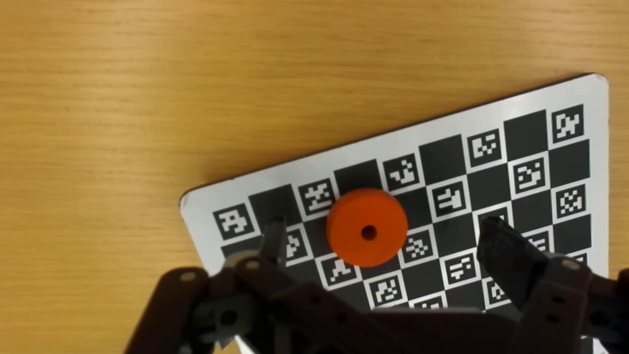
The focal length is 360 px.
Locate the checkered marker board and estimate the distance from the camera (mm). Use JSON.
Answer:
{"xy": [530, 104], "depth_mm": 162}

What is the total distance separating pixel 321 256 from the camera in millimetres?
174

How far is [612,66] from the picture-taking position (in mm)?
162

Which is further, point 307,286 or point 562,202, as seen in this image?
point 562,202

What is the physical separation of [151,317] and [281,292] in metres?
0.033

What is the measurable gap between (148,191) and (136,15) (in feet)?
0.253

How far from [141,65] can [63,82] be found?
3.5 cm

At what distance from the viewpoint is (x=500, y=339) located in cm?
8.6

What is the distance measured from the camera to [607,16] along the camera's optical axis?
15.4 cm

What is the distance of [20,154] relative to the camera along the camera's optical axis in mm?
164

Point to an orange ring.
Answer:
(361,212)

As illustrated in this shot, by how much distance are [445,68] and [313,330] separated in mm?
127

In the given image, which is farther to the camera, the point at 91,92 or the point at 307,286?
the point at 91,92

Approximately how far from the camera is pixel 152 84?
156 mm

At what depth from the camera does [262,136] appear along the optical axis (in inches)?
6.50

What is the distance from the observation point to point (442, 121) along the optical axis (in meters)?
0.161

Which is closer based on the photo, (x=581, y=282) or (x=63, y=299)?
(x=581, y=282)

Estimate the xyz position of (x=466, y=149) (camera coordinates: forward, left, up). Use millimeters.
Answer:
(166, -69, 14)

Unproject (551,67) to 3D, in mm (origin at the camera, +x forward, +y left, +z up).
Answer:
(161, -105, 50)
